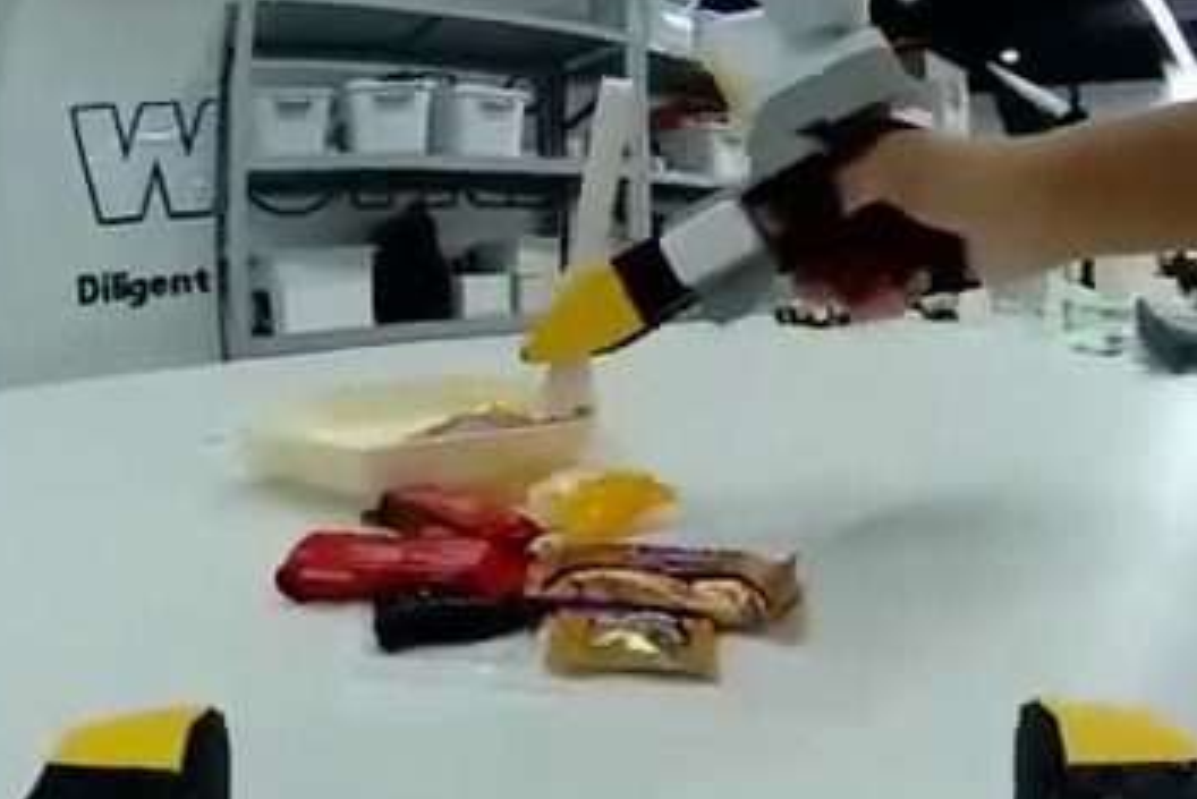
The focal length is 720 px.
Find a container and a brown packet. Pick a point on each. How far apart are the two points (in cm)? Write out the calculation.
Container: pixel (382, 110), depth: about 211.1 cm
Brown packet: pixel (586, 640), depth: about 18.7 cm
Offset in the image plane: about 126.3 cm
Depth offset = 211.1 - 18.7 = 192.4 cm
Straight-line distance = sqrt(offset in the image plane^2 + depth offset^2) = sqrt(126.3^2 + 192.4^2) = 230.2 cm
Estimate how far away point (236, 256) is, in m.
1.91
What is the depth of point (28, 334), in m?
1.90
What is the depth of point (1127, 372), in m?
0.71
